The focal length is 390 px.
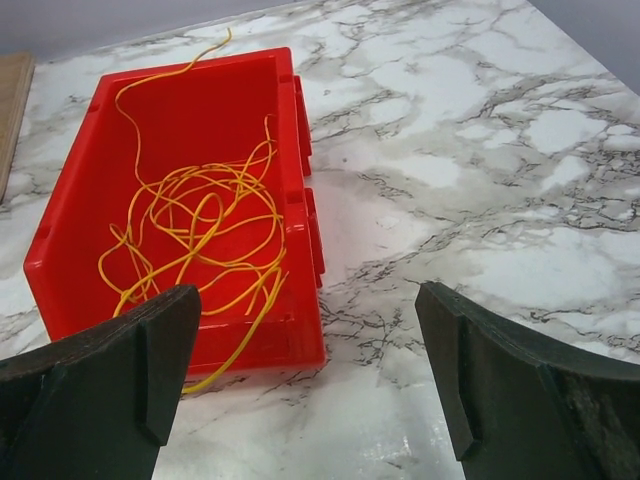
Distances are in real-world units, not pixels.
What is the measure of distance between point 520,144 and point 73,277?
287 mm

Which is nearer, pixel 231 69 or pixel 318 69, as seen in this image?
pixel 231 69

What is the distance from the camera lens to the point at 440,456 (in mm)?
176

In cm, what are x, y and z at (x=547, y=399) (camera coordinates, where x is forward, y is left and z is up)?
(6.5, -3.8, -2.7)

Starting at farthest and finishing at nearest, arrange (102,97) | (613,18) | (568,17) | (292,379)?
(568,17)
(613,18)
(102,97)
(292,379)

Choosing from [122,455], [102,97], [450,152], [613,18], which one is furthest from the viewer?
[613,18]

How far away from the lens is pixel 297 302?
167 millimetres

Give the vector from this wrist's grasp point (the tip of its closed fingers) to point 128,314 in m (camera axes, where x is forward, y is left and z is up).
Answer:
(-0.039, 0.049, -0.001)

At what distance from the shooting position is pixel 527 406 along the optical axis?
0.072m

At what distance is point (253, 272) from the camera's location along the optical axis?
9.11 inches

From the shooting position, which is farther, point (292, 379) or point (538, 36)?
point (538, 36)

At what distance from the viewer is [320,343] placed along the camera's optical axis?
17.4 cm

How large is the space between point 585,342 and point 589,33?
296 millimetres

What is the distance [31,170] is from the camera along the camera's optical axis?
0.321 m

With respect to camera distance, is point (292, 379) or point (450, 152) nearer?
point (292, 379)

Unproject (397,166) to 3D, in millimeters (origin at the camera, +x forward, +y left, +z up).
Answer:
(278, -53, 54)

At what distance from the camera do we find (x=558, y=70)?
1.052ft

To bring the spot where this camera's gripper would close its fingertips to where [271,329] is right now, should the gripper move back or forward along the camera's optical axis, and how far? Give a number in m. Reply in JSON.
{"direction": "forward", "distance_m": 0.022}

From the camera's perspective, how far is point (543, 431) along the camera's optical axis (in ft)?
0.220

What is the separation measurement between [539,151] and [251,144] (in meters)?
0.201

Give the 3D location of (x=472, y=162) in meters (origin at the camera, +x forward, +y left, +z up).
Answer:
(0.273, -0.105, 0.056)

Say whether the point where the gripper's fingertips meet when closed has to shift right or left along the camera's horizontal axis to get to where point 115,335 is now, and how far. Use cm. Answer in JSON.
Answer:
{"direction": "left", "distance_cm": 4.4}

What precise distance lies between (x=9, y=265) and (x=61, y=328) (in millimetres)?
141

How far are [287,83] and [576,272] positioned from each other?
193 mm

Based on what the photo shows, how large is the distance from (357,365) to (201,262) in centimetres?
11.1

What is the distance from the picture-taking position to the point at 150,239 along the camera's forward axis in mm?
232

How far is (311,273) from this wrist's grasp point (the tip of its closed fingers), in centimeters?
1.7
